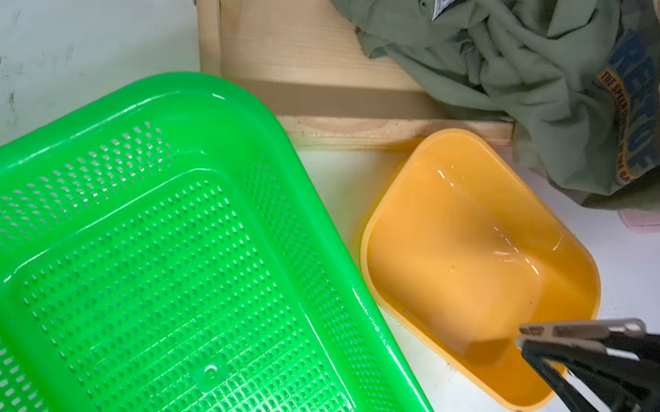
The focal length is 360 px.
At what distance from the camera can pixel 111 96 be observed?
0.22 metres

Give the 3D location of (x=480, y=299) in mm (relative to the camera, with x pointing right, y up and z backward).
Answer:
(162, -95, -379)

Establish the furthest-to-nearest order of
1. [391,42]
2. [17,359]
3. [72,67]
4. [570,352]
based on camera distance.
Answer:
[391,42]
[72,67]
[17,359]
[570,352]

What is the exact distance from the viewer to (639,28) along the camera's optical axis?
0.32 metres

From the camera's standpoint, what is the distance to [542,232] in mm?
362

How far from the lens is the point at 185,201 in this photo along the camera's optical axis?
31.0 centimetres

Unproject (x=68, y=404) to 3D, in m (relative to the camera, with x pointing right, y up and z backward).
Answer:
(-0.202, -0.144, -0.270)

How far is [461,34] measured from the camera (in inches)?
14.73

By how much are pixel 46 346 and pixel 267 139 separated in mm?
230

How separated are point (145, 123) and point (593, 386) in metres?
0.33

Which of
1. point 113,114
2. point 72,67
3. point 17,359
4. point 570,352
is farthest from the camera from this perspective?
point 72,67

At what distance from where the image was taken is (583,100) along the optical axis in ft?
1.12

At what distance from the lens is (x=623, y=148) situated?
33.1 centimetres

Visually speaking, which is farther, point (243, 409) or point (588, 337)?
point (243, 409)

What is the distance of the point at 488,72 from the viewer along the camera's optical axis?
0.35 meters

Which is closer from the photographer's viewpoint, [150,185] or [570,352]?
[570,352]

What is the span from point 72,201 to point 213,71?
0.13 metres

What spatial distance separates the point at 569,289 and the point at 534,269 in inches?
1.51

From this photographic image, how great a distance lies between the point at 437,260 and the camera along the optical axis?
0.37 m

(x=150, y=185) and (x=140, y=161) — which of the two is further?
(x=150, y=185)

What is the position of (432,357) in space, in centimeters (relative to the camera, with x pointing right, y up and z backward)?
(10.8, -15.0, -36.5)

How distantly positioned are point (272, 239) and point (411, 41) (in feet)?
0.71

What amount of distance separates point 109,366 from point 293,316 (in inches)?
5.97
